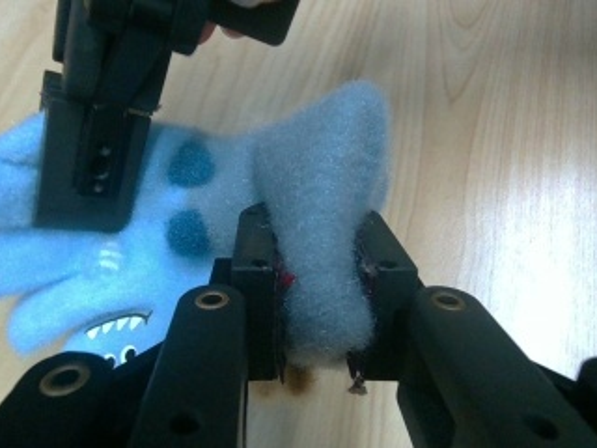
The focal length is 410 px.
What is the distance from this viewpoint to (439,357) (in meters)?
0.06

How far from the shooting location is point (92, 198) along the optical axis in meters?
0.13

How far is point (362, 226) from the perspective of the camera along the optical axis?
3.71 inches

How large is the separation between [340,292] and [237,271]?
0.02 meters

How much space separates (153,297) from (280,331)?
0.05 m

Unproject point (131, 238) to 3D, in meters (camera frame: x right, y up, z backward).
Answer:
(-0.052, -0.004, -0.121)

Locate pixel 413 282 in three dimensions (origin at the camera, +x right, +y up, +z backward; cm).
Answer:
(2.2, -1.1, -7.9)

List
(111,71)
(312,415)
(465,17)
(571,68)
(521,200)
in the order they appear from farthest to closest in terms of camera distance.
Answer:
(465,17)
(571,68)
(521,200)
(312,415)
(111,71)

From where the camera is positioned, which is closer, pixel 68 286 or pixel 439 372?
pixel 439 372

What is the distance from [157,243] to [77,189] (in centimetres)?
3.2

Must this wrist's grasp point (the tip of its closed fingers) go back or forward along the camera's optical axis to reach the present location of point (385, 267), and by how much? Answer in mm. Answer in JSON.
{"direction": "back", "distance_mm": 34}

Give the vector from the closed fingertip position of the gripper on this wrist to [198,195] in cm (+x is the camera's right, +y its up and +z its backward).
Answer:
(-3.1, 1.6, -0.5)

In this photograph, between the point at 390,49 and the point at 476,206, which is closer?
the point at 476,206

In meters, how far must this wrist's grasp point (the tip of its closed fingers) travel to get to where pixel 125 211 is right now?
0.06

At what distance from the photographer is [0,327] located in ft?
0.61

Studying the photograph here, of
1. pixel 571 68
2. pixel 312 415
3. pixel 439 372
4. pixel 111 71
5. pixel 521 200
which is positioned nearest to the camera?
pixel 439 372

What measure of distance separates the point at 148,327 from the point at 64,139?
0.06m

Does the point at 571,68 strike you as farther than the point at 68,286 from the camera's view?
Yes

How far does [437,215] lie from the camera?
0.572ft

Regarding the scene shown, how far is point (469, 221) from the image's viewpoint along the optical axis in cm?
17.1

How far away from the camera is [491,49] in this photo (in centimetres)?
20.3

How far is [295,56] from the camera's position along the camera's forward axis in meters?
0.22

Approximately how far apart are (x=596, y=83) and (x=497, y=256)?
0.10 m

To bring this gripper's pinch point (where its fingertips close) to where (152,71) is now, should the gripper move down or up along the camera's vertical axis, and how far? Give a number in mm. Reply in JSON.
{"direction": "up", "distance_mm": 52}

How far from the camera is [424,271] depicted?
16.6 cm

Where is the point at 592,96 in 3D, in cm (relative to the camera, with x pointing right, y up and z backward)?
(12.8, 5.6, -18.6)

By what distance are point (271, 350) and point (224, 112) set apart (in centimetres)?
16.3
